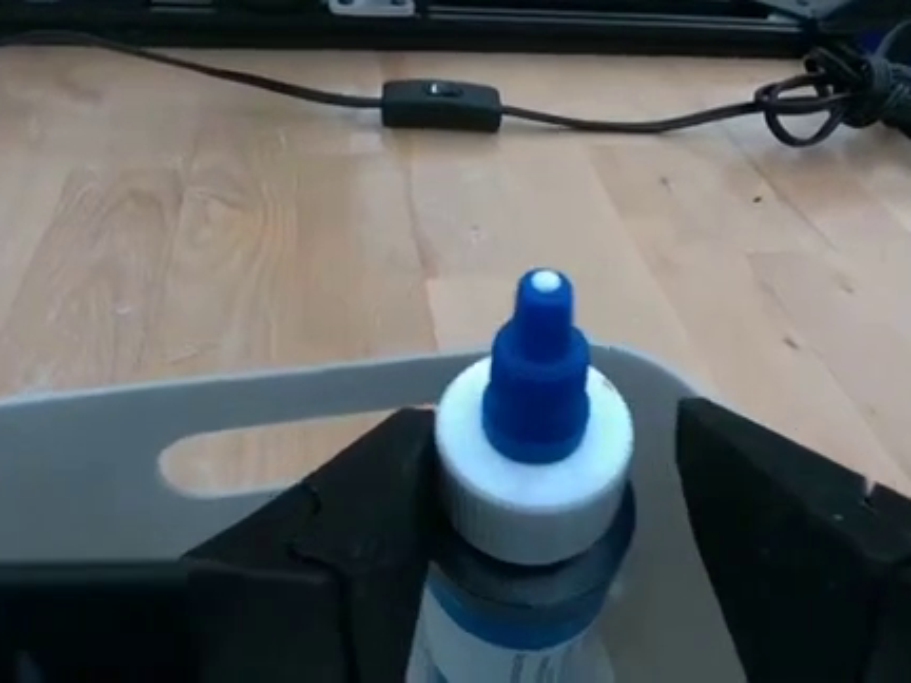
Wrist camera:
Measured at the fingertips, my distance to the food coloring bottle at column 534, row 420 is 2.3 centimetres.
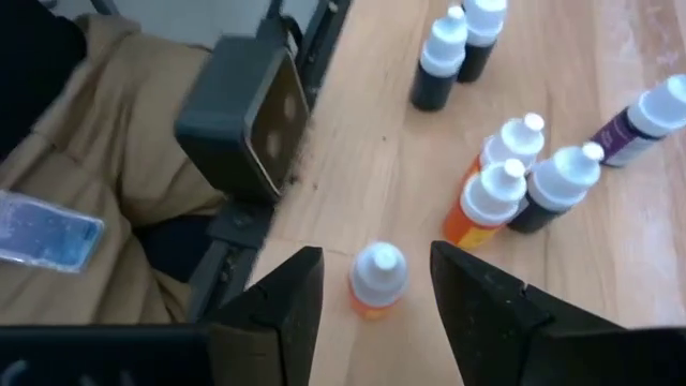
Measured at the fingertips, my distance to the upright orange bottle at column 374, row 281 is 1.5 centimetres.
